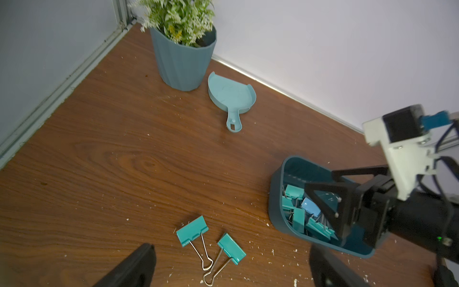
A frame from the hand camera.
If a function returns true when its first argument is farther from the camera, does `check(the light-teal dustpan at (233, 96), the teal binder clip at (196, 227))` return true?
A) no
B) yes
B)
Pulled directly away from the camera, would the light-teal dustpan at (233, 96) lead the way ahead of the teal binder clip at (196, 227)?
A) yes
B) no
A)
